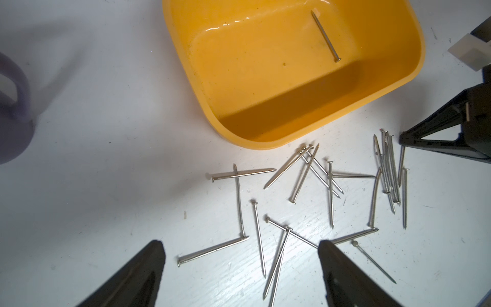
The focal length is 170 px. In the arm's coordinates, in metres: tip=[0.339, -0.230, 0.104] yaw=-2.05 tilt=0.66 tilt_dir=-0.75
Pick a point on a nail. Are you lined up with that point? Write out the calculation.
Nail: at (304, 175)
Spot straight below the gripper: (225, 215)
Error right in the picture ≈ 0.091 m
Error up in the picture ≈ 0.039 m
Picture right, in the arm's axes = (cos(yaw), sin(yaw)) = (cos(-2.05), sin(-2.05)) = (-0.461, -0.887)
Picture up, in the arm's axes = (-sin(yaw), cos(yaw)) = (0.887, -0.461)
Move = error right · picture right + error up · picture up = 0.091 · (-0.461, -0.887) + 0.039 · (0.887, -0.461) = (-0.007, -0.099) m
New position = tip + move = (0.339, -0.230) + (-0.007, -0.099) = (0.332, -0.329) m
Length of the move = √((-0.007)² + (-0.099)²) = 0.099 m
Lined up (within 0.02 m)? 0.099 ≥ 0.02, so no
